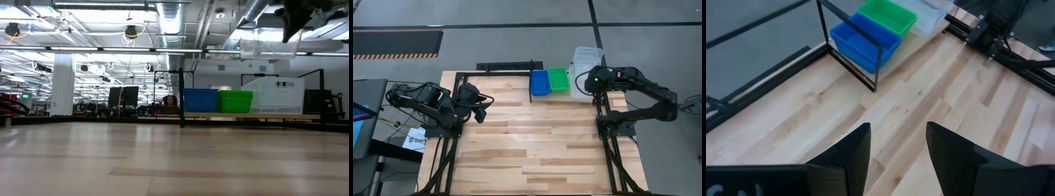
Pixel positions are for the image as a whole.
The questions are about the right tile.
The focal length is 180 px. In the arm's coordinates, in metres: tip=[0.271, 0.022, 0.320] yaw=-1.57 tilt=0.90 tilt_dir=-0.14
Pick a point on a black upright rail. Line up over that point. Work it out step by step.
Black upright rail: at (878, 68)
Going straight down, the gripper lands at: (860, 183)
Offset right in the image ≈ 0.017 m
Offset up in the image ≈ 0.235 m
Image right, in the arm's axes = (cos(yaw), sin(yaw)) = (cos(-1.57), sin(-1.57)) = (0.001, -1.000)
Image up, in the arm's axes = (-sin(yaw), cos(yaw)) = (1.000, 0.001)
Move = offset right × image right + offset up × image up = 0.017 × (0.001, -1.000) + 0.235 × (1.000, 0.001) = (0.235, -0.017) m
Goal = tip + move = (0.271, 0.022) + (0.235, -0.017) = (0.506, 0.005) m
Length of the move = √(0.235² + (-0.017)²) = 0.236 m
Lined up already (within 0.02 m)? 0.236 ≥ 0.02, so no
